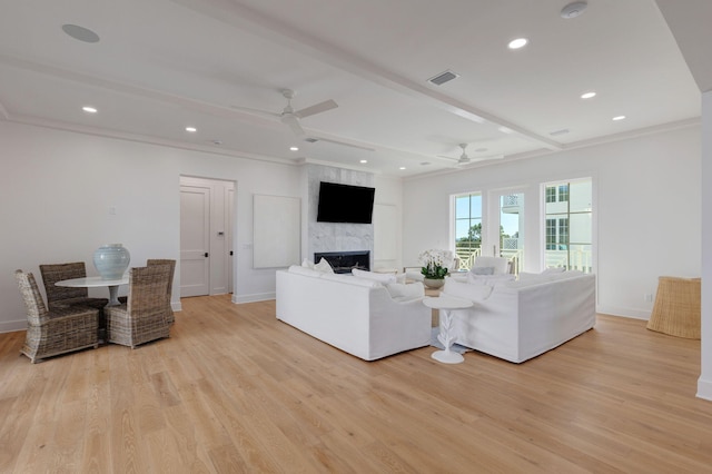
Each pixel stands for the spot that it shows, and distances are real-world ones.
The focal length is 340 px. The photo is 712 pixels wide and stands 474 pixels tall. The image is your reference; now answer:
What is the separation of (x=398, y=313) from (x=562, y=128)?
12.6 feet

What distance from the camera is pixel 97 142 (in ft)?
16.6

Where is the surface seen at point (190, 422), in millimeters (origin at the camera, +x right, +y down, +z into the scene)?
(-1156, 1296, 2350)

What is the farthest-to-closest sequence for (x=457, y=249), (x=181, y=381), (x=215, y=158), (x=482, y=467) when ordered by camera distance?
(x=457, y=249) > (x=215, y=158) > (x=181, y=381) > (x=482, y=467)

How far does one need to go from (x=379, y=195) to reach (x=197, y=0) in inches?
266

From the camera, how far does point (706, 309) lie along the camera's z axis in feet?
8.77

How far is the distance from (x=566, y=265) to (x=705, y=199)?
142 inches

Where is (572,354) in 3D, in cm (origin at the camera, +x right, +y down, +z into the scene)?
(239, 129, 370)

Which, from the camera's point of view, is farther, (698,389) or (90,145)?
(90,145)

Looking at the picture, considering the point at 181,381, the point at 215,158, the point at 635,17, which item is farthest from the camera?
the point at 215,158

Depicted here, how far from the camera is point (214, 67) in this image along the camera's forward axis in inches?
124

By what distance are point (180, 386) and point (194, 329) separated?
187 centimetres

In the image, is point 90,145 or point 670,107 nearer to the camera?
point 670,107

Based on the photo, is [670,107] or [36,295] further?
[670,107]

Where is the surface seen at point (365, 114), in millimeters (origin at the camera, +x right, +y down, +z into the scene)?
(124, -1613, 4406)

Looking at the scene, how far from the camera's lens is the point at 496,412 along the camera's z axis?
2477 mm

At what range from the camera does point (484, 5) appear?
2285mm

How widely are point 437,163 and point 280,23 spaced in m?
5.21

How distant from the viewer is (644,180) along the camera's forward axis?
5109mm

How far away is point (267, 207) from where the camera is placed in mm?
6758

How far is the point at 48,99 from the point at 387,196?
6.66 metres

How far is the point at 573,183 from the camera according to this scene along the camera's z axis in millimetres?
5996

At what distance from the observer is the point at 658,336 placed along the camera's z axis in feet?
14.1
